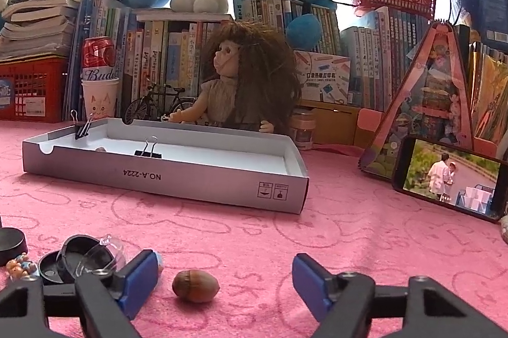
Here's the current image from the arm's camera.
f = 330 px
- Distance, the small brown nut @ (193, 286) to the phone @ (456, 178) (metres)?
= 0.372
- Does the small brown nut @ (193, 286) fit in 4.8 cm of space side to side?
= yes
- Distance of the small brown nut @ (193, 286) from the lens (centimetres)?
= 16.2
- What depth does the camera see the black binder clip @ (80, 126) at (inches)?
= 16.8
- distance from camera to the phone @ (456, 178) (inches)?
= 13.9
